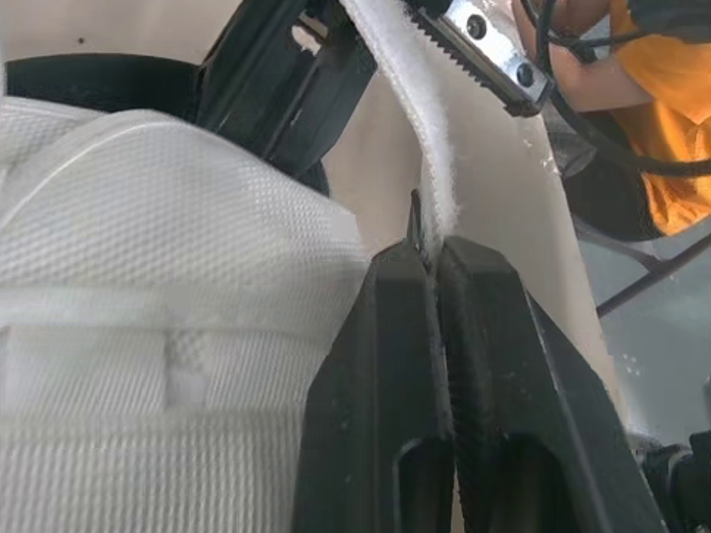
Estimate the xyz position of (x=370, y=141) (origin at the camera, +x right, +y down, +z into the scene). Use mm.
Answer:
(6, -49, 228)

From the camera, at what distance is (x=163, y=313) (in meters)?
0.085

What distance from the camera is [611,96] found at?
2.652 ft

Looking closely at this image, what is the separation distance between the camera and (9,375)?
7.3 centimetres

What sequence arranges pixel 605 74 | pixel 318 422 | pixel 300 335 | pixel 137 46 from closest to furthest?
1. pixel 318 422
2. pixel 300 335
3. pixel 137 46
4. pixel 605 74

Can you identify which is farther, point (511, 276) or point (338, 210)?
point (338, 210)

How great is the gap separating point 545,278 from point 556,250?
0.078ft

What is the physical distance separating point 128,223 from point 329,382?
4.4 cm

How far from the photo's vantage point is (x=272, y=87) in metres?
0.121

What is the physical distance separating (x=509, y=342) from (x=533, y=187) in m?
0.244

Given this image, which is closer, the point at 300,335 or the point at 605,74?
the point at 300,335

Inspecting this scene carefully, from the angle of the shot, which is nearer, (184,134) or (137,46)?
(184,134)

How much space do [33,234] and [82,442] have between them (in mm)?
31

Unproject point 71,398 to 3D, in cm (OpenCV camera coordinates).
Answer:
(-3.5, 1.6, 7.3)

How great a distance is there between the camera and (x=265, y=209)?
0.102 meters

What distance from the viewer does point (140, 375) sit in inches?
3.07

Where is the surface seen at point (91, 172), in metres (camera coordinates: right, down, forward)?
(-0.040, -0.014, 0.089)

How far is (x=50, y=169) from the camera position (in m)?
0.086

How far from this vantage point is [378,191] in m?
0.218

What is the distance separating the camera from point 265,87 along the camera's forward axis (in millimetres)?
120

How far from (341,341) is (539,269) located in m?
0.210

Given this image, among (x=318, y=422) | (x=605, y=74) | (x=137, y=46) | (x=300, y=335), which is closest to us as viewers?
(x=318, y=422)
